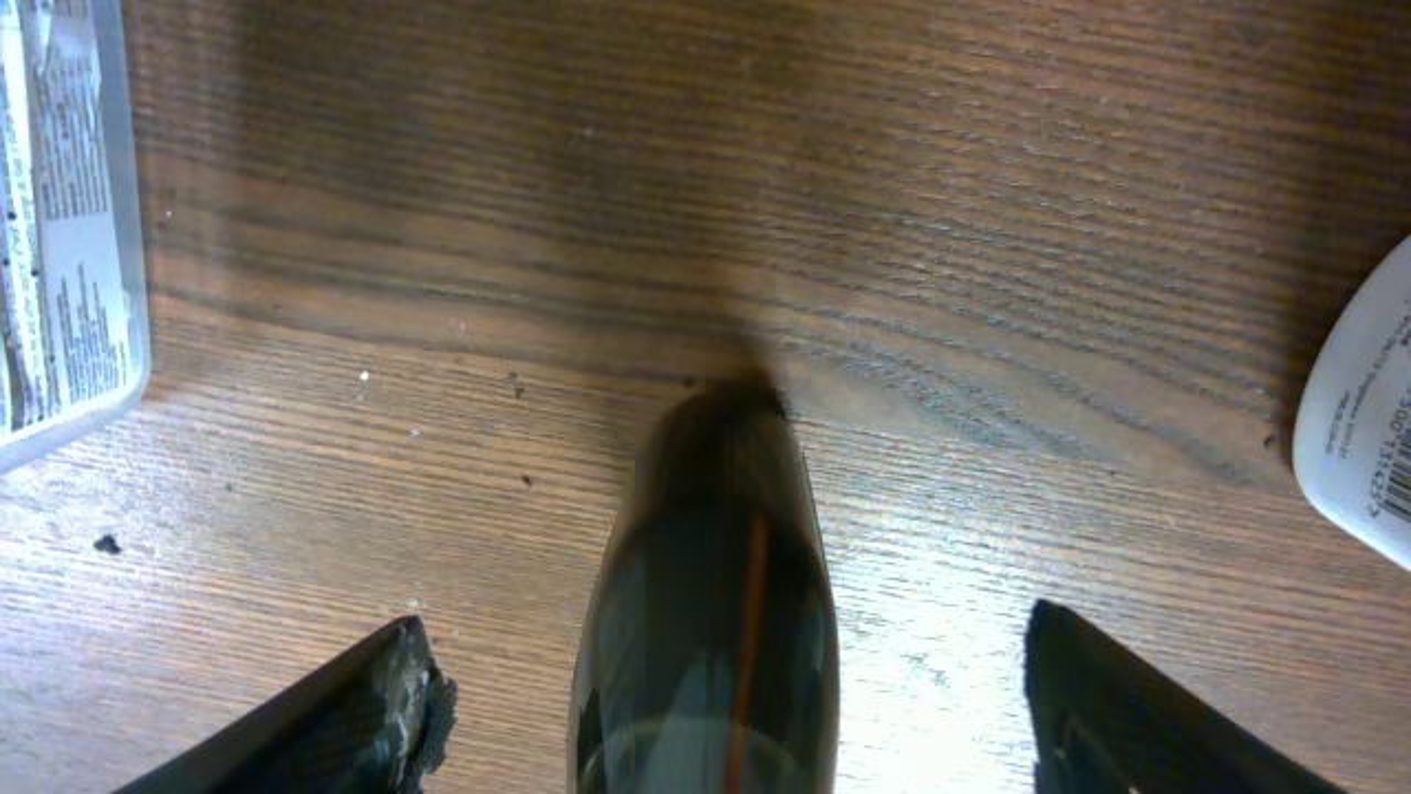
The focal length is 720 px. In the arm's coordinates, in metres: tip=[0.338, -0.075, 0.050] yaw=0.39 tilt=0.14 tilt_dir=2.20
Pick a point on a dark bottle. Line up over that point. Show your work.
Dark bottle: at (702, 706)
Spot straight below the gripper: (709, 478)
Gap right in the image: about 0.001 m
Gap up in the image: about 0.010 m (measured parallel to the ground, though from here the point appears below the landing spot)
Image right, in the arm's axes = (cos(yaw), sin(yaw)) = (cos(0.39), sin(0.39)) = (0.925, 0.380)
Image up, in the arm's axes = (-sin(yaw), cos(yaw)) = (-0.380, 0.925)
Move = gap right * image right + gap up * image up = 0.001 * (0.925, 0.380) + 0.010 * (-0.380, 0.925) = (-0.003, 0.010) m
New position = tip + move = (0.338, -0.075) + (-0.003, 0.010) = (0.335, -0.065) m
Distance to move = sqrt((-0.003)^2 + 0.010^2) = 0.010 m
Lined up to begin with (within 0.02 m)? 0.010 < 0.02, so yes
